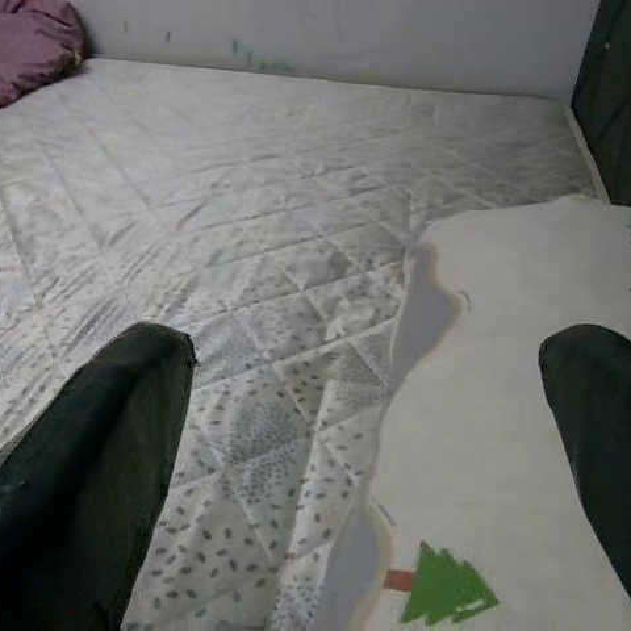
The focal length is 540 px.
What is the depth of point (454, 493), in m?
0.303
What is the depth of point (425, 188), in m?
0.886
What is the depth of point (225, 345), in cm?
58.7
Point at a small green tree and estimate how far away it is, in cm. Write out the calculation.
Location: (444, 584)
Edge pixels: (411, 582), (496, 605)
Size in pixels = √((496 - 411)² + (605 - 582)²) = 88 px
Physical size ≈ 4.4 cm
Depth = focal length · physical size / size in pixels = 540 · 4.4 / 88 = 27.0 cm
